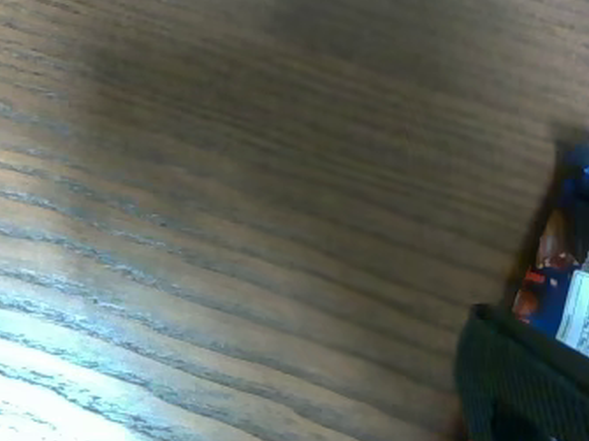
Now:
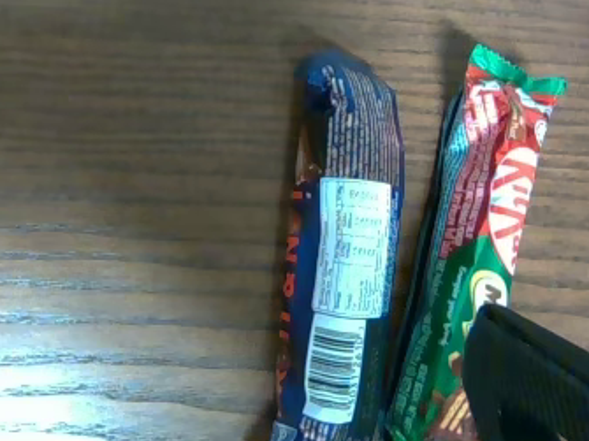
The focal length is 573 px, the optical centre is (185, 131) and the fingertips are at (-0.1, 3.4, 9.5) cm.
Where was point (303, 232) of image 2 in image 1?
[536, 317]
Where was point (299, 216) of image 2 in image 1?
[535, 300]
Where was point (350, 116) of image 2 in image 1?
out of view
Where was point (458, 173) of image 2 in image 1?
out of view
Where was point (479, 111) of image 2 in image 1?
out of view
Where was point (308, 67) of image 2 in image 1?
[586, 156]
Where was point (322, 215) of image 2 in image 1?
[567, 307]
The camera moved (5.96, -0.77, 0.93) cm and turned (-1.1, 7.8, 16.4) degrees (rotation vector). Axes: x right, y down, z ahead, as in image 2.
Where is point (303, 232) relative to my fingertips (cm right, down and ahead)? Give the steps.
In image 1: (536, 317)
Lens distortion: small
Corrected for the turn = (536, 317) rotated by (1.1, -7.8, -16.4) degrees = (469, 204)
Shift in x = 469 - 303 = 166 px
Pixels from centre = 469 - 185 = 284 px
Depth = (focal length · move right - pixels from centre · move ahead) / shift = (573 · 5.96 - 284 · 0.93) / 166 = (3415.08 - 264.12) / 166 = 3150.96 / 166 = 19.0 cm
Right of the camera = (x - centre x) · depth / focal length = (303 - 185) · 19.0 / 573 = 3.9 cm
Down from the camera = (y - centre y) · depth / focal length = (232 - 131) · 19.0 / 573 = 3.3 cm
From the fingertips = (right, down, depth) - fingertips = (3.9, 3.3, 19.0) - (-0.1, 3.4, 9.5) = (4.0, -0.1, 9.5) cm
If I closed now, would that point be between the fingertips? no
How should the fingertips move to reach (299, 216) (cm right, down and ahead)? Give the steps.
In image 1: (535, 300)
Lens distortion: small
Corrected for the turn = (535, 300) rotated by (1.1, -7.8, -16.4) degrees = (464, 190)
Shift in x = 464 - 299 = 165 px
Pixels from centre = 464 - 185 = 279 px
Depth = (focal length · move right - pixels from centre · move ahead) / shift = (573 · 5.96 - 279 · 0.93) / 165 = (3415.08 - 259.47) / 165 = 3155.61 / 165 = 19.1 cm
Right of the camera = (x - centre x) · depth / focal length = (299 - 185) · 19.1 / 573 = 3.8 cm
Down from the camera = (y - centre y) · depth / focal length = (216 - 131) · 19.1 / 573 = 2.8 cm
From the fingertips = (right, down, depth) - fingertips = (3.8, 2.8, 19.1) - (-0.1, 3.4, 9.5) = (3.9, -0.6, 9.6) cm
If I closed now, would that point be between the fingertips? no
